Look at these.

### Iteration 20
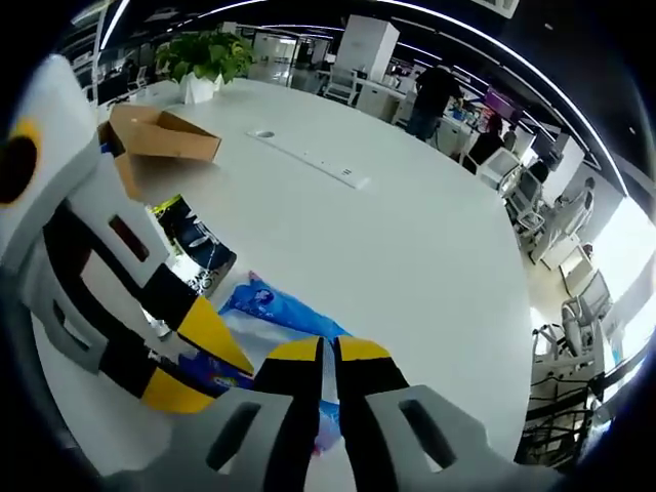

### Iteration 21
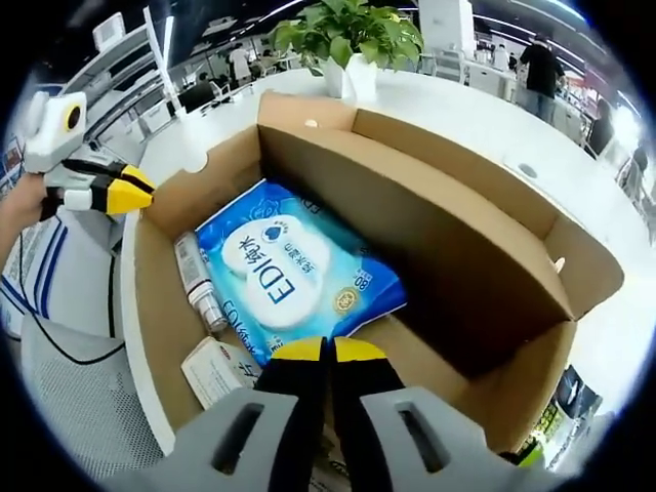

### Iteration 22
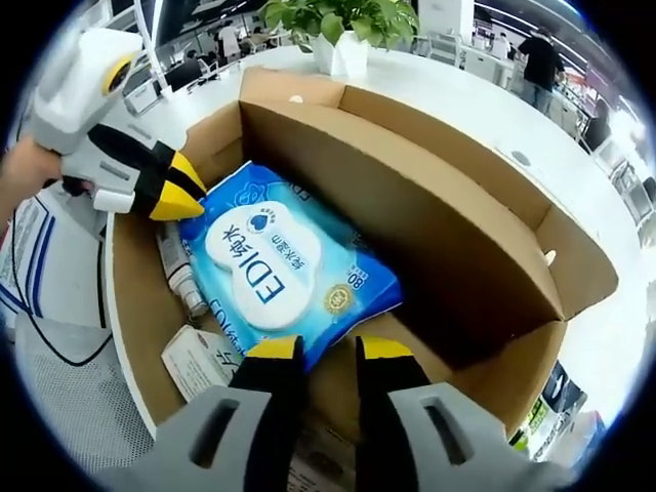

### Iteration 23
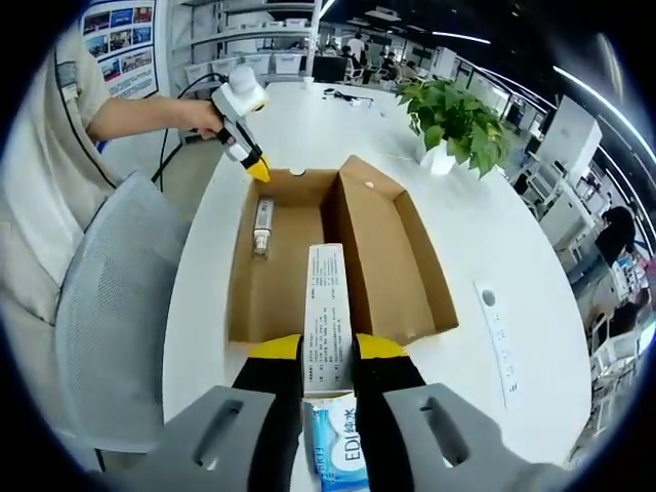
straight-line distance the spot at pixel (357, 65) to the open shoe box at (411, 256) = 218.2 in.
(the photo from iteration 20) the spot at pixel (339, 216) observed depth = 11.9 in.
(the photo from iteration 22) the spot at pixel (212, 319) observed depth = 5.5 in.
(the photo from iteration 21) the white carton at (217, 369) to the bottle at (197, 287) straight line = 3.7 in.
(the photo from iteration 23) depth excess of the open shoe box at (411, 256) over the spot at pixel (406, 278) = 2.1 in.
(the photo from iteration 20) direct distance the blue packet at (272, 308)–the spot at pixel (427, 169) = 22.7 in.
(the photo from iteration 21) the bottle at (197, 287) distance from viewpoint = 6.0 in.
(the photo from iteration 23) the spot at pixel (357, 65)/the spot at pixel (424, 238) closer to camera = The spot at pixel (424, 238).
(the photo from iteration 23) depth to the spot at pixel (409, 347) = 11.2 in.
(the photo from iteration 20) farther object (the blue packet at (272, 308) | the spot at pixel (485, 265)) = The spot at pixel (485, 265).
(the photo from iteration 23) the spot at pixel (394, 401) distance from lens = 2.2 in.
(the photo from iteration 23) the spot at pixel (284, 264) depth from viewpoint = 13.6 in.
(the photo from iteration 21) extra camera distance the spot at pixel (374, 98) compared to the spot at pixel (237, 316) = 12.6 in.
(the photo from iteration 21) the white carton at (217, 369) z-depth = 3.2 in.
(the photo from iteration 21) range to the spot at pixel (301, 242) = 6.0 in.
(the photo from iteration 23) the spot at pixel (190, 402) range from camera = 7.4 in.
